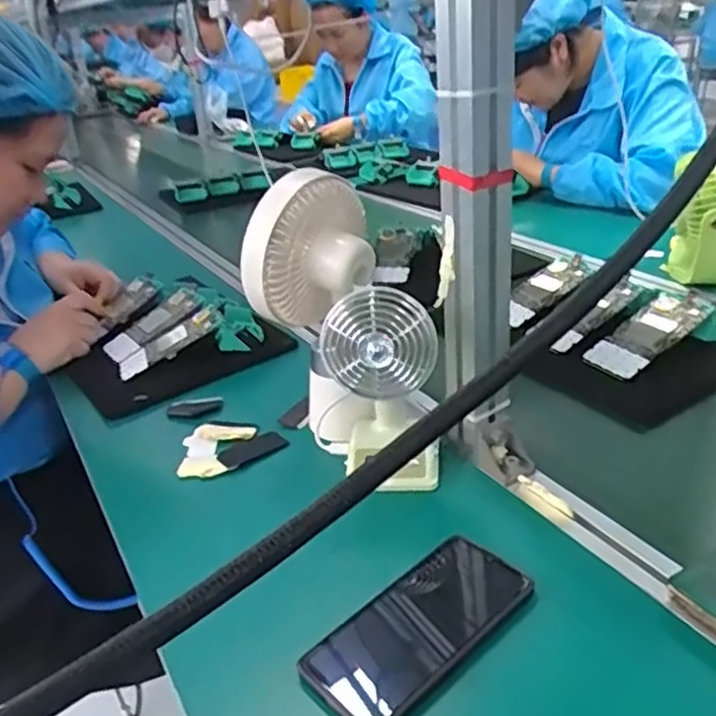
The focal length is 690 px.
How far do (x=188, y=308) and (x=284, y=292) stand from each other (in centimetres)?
32.7

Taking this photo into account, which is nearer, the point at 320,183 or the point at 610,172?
the point at 320,183

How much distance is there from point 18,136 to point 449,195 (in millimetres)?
529

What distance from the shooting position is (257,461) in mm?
676

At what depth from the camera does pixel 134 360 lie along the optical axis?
0.85 metres

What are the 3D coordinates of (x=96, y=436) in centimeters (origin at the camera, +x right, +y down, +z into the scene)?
(-29.0, 8.7, 75.9)

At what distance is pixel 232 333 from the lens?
85.2 centimetres

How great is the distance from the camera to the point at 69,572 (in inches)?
33.88

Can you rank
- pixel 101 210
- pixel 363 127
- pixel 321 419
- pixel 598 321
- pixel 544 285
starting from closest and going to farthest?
pixel 321 419, pixel 598 321, pixel 544 285, pixel 101 210, pixel 363 127

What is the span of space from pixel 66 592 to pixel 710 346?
827 millimetres

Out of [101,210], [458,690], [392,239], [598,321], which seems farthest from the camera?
[101,210]

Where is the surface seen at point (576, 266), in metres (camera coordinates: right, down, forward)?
(0.293, -0.123, 0.922)

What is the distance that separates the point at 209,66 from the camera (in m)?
2.47

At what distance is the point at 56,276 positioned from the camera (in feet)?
3.32

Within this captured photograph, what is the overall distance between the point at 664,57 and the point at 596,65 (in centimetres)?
14.1

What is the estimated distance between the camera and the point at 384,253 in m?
1.15

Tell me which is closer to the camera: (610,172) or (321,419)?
(321,419)

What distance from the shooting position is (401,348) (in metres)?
0.55

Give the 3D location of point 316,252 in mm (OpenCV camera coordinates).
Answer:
(-38, -96, 627)

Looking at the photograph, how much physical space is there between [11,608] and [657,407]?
2.558 feet

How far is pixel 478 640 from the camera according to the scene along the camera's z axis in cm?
44.5

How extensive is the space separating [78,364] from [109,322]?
88 millimetres

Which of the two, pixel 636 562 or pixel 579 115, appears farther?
pixel 579 115
